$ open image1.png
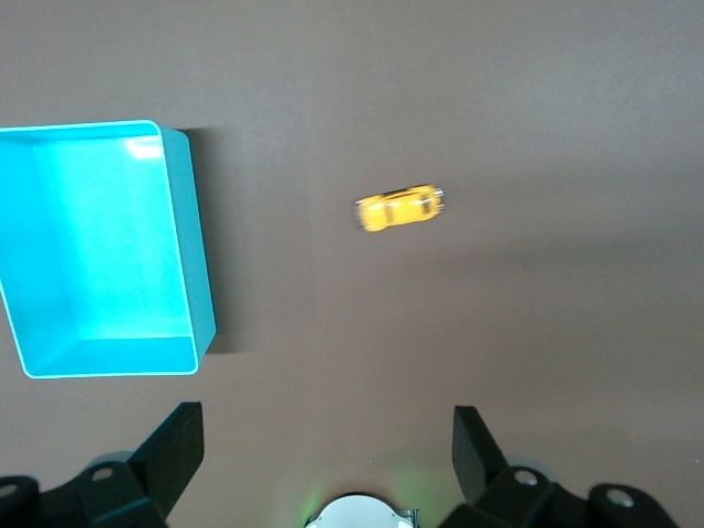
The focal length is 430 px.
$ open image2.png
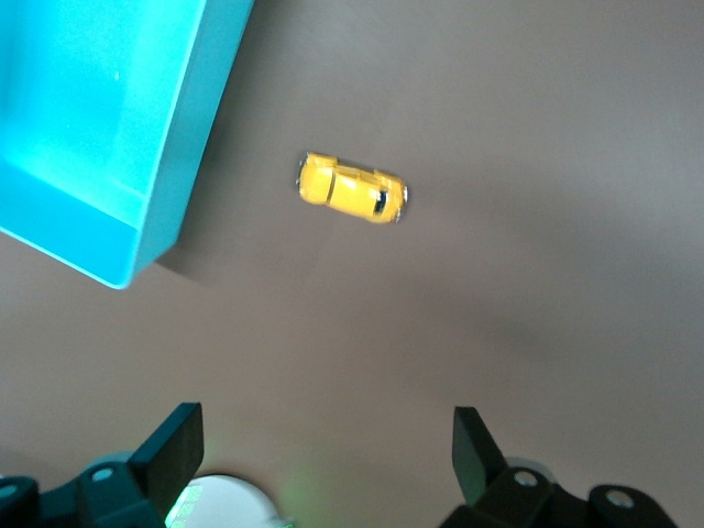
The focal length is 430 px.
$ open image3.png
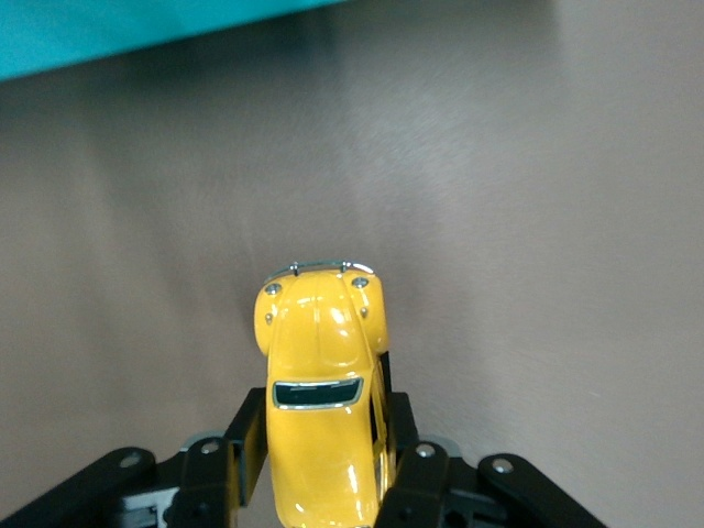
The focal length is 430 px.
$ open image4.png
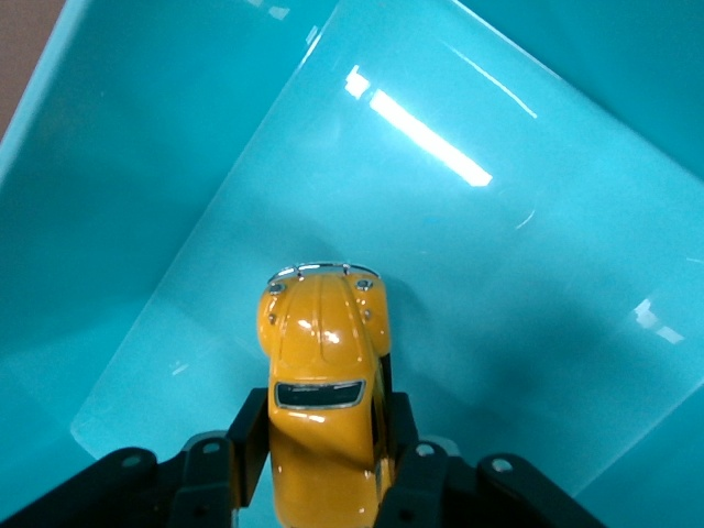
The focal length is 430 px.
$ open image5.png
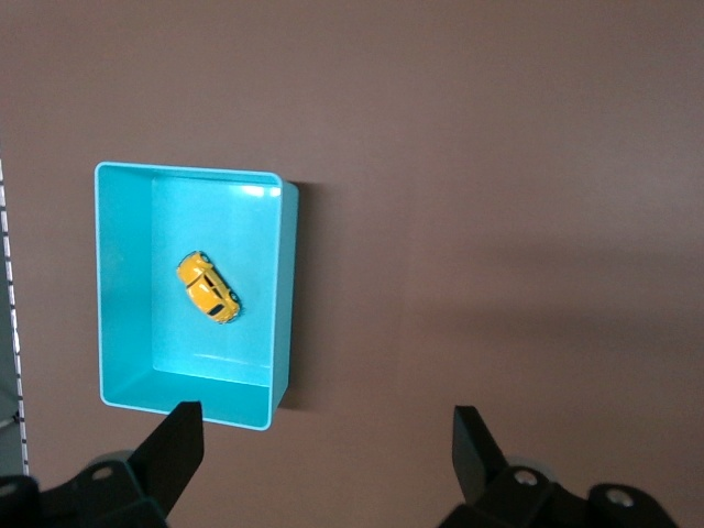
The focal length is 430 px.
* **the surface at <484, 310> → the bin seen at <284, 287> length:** 27 centimeters
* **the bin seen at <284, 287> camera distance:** 55 centimeters
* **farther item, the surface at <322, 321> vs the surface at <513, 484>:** the surface at <322, 321>
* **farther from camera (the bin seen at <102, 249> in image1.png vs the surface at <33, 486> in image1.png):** the bin seen at <102, 249> in image1.png
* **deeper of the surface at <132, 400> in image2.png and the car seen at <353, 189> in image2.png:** the surface at <132, 400> in image2.png
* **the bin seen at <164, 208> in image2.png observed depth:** 42 centimeters
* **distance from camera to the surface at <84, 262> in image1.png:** 63 centimeters
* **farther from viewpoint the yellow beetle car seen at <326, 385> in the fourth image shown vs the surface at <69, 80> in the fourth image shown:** the yellow beetle car seen at <326, 385> in the fourth image shown
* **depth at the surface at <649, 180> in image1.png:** 58 centimeters
